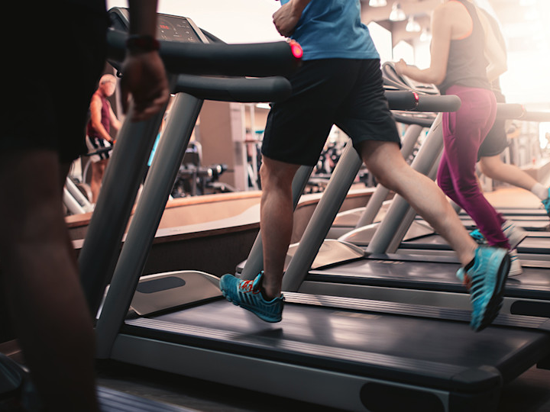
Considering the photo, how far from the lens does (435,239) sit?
373 cm

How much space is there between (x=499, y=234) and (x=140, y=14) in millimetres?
1864

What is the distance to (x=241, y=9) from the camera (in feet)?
25.7

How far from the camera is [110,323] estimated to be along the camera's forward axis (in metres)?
1.76

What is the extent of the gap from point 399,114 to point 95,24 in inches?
97.4

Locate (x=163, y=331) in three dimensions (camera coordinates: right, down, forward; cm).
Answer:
(-31, 35, 168)

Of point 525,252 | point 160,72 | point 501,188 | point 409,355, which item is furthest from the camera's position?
point 501,188

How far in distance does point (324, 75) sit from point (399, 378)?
2.48 feet

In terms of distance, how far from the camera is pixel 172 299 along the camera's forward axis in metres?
2.03

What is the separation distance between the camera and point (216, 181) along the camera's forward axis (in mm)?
8708

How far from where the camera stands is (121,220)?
139 cm

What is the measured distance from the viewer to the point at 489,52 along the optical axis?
2792 mm

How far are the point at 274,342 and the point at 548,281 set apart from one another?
1198mm

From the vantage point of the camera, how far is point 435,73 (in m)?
2.26

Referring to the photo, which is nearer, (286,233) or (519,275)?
(286,233)

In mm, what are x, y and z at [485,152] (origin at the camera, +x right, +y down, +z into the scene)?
(1180, -298, 3249)

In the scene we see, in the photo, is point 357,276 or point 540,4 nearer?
point 357,276

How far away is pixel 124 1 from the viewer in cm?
659

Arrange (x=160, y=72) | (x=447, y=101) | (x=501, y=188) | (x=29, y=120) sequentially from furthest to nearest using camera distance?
1. (x=501, y=188)
2. (x=447, y=101)
3. (x=160, y=72)
4. (x=29, y=120)

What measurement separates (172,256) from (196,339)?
53.0 inches

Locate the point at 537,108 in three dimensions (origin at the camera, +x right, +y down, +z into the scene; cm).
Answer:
(1013, -376, 2228)

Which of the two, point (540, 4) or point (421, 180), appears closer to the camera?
point (421, 180)

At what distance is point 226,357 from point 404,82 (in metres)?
1.91
